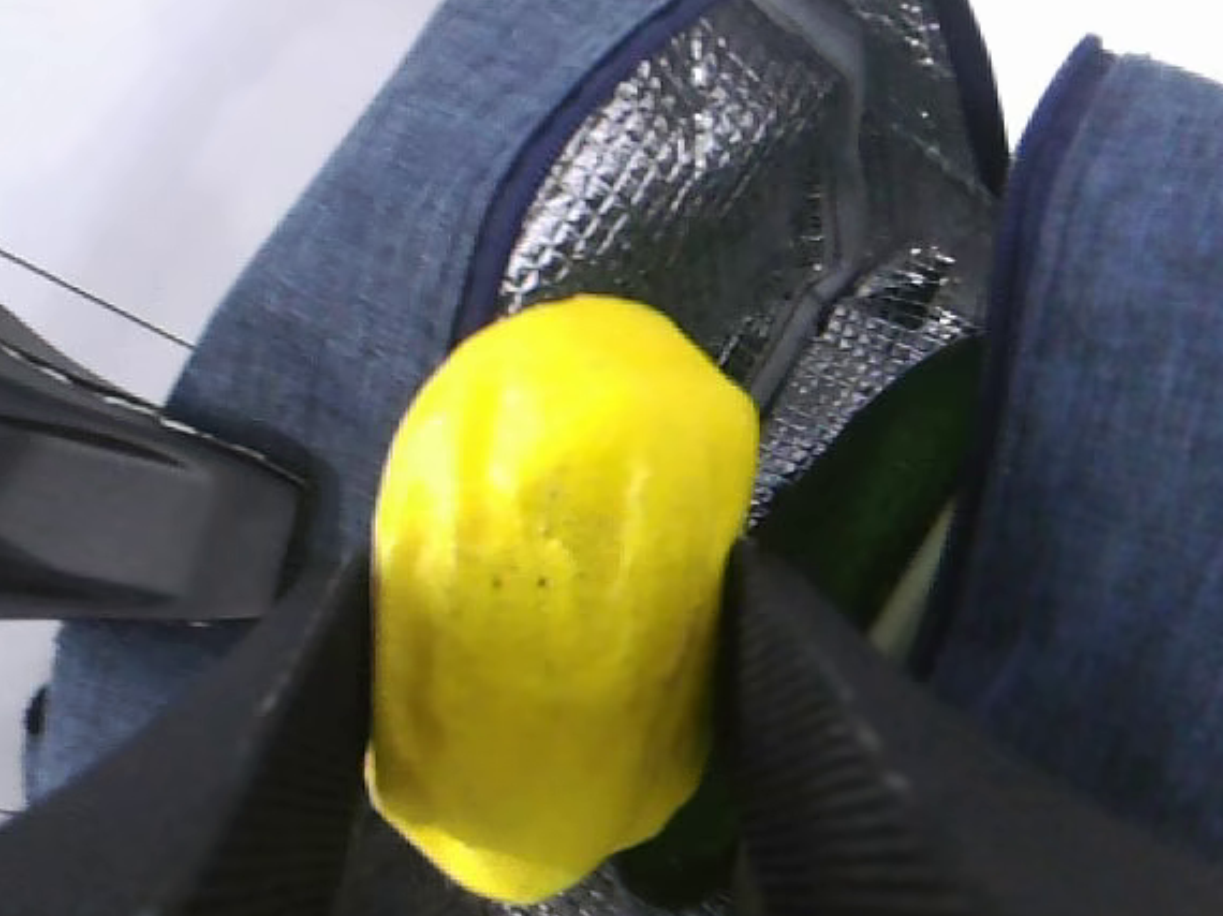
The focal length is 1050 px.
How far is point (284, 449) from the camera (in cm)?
15.7
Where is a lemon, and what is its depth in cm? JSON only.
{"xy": [556, 595], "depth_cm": 10.3}
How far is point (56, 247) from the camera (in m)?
0.596
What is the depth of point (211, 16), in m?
0.601
